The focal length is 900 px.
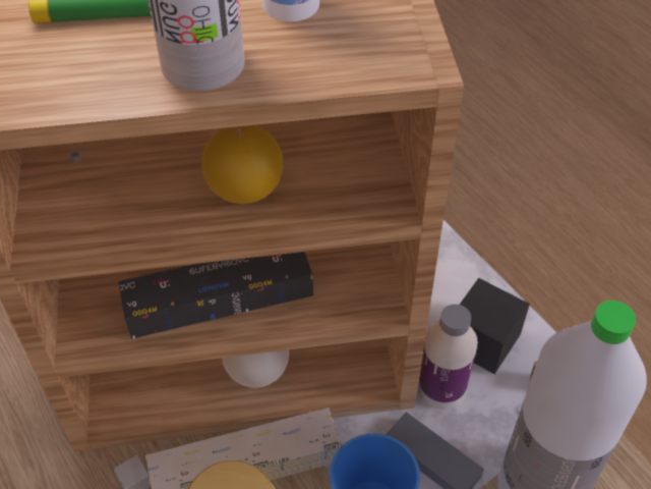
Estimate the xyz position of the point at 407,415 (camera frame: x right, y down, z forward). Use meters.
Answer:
(0.087, 0.181, 0.958)

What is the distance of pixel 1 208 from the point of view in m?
0.707

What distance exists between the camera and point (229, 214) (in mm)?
748

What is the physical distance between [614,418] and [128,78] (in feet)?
1.504

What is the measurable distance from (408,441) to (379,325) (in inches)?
6.18

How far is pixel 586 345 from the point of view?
0.704 metres

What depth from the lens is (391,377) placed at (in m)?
0.989

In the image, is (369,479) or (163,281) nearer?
(163,281)

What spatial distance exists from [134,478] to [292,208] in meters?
0.349

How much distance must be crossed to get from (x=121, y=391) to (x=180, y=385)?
0.210ft

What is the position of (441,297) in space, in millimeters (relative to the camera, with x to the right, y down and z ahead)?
(139, 64, 1077)

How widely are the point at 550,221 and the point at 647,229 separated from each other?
0.803 feet

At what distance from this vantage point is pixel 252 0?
689 mm

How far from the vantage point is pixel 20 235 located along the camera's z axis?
28.91 inches

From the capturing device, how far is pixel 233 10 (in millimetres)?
593

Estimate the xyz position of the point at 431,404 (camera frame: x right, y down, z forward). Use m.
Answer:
(0.116, 0.175, 0.983)

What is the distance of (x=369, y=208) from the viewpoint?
0.752 m

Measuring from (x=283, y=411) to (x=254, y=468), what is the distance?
160mm

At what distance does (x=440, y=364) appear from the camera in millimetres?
916
